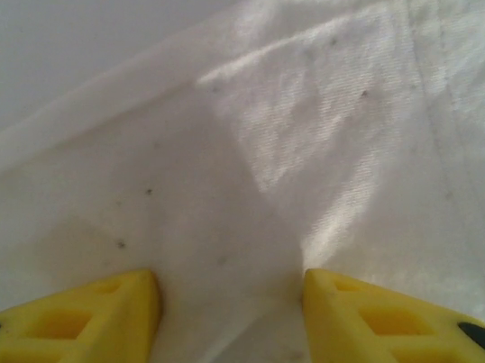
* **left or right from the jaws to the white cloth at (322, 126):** right
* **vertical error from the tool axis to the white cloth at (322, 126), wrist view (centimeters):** up: 3.8
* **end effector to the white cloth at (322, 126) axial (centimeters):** 1.7
